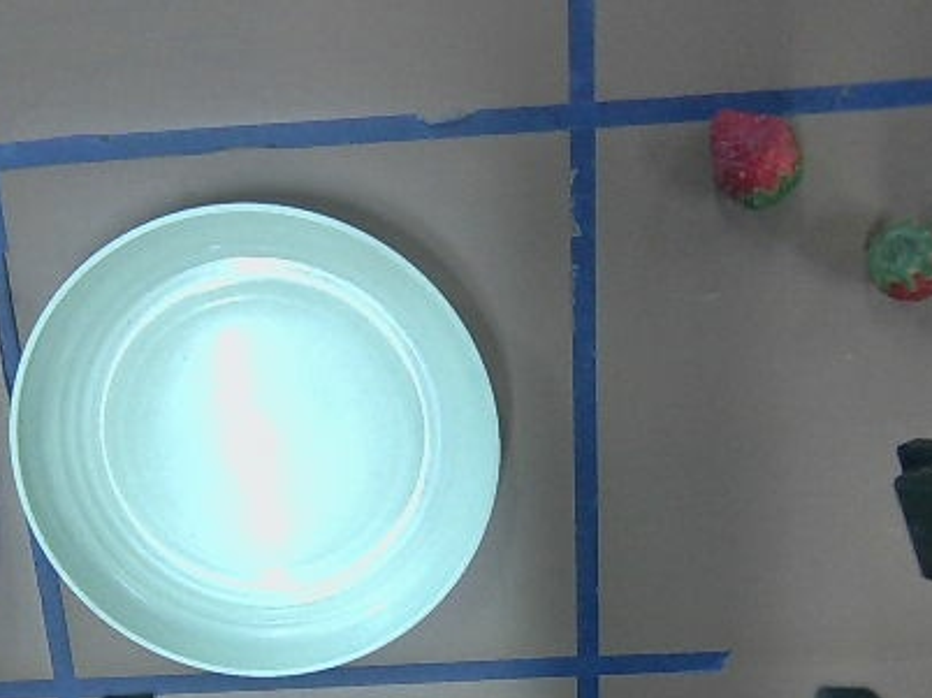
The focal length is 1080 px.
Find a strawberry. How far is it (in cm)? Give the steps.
Position in the image: (754, 149)
Edge pixels: (755, 114), (755, 207)
Apparent size = 207 − 114 = 93 px
True size ≈ 3.4 cm
Distance = focal length × true size ÷ apparent size = 1080 × 3.4 ÷ 93 = 39.5 cm
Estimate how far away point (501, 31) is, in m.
0.413
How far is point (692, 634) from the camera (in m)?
0.482
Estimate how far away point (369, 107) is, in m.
0.422
